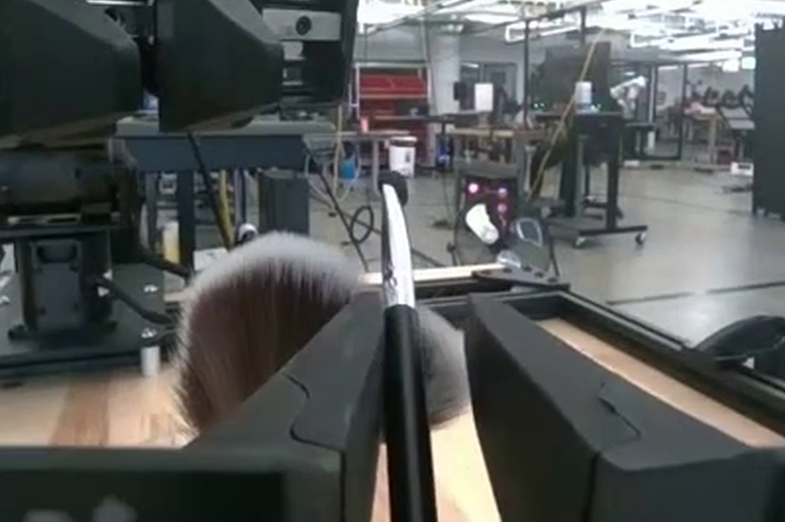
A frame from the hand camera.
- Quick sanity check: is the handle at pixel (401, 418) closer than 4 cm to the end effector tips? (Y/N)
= Y
